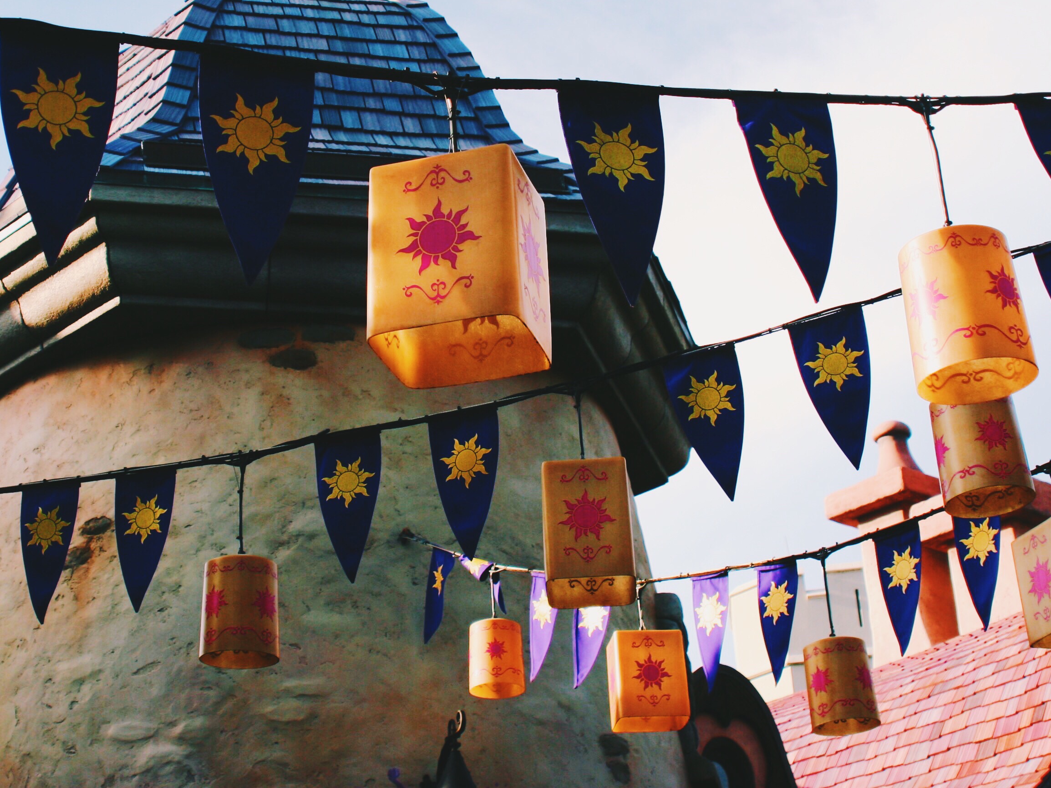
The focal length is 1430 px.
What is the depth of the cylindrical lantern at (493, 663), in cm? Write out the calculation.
Edges: (495, 617), (495, 699)
Actual size ≈ 30.6 cm
Size in pixels = 699 - 617 = 82 px
Depth = focal length × actual size / size in pixels = 1430 × 30.6 / 82 = 533.6 cm
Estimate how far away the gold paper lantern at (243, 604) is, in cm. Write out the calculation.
Edges: (238, 553), (238, 669)
Actual size ≈ 38.7 cm
Size in pixels = 669 - 553 = 116 px
Depth = focal length × actual size / size in pixels = 1430 × 38.7 / 116 = 477.1 cm
